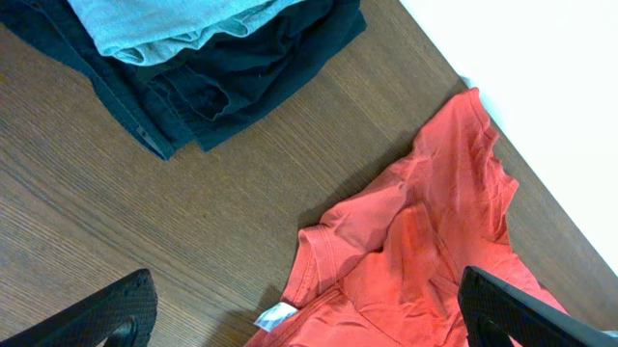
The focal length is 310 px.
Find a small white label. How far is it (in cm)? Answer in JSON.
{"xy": [282, 311], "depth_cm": 32.0}
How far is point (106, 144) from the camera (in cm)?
26.8
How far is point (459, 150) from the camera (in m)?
0.420
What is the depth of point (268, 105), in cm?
27.9
